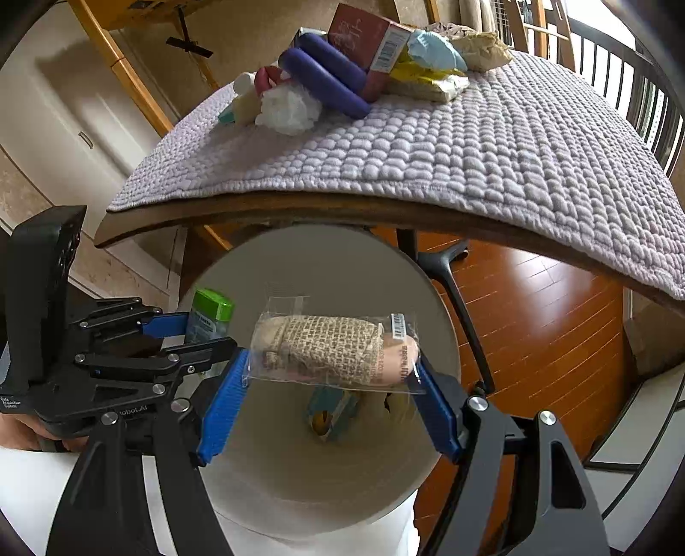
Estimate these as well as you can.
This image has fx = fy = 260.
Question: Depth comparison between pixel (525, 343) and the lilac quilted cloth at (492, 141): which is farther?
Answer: pixel (525, 343)

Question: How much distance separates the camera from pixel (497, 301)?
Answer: around 103cm

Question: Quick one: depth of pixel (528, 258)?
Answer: around 106cm

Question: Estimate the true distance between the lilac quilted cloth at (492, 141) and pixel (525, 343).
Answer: around 113cm

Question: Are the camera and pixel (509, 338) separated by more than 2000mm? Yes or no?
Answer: no

